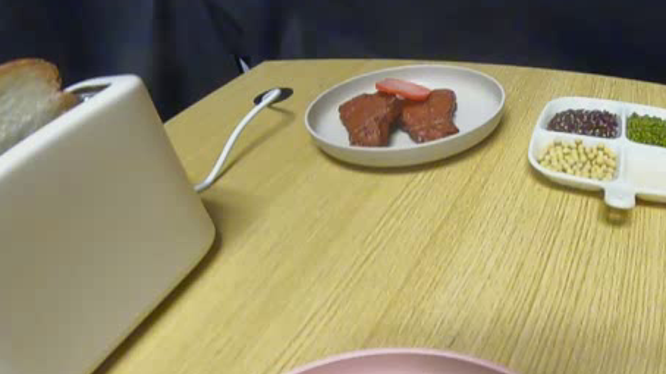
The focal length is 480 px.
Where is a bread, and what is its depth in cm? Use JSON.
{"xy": [12, 100], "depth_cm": 19.0}
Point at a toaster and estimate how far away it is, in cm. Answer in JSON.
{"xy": [31, 261], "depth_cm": 21.3}
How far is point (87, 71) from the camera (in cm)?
76.3
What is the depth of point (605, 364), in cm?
23.8
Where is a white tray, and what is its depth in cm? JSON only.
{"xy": [663, 173], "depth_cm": 32.6}
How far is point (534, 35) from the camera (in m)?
0.61
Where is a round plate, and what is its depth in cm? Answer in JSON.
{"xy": [481, 93], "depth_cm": 46.7}
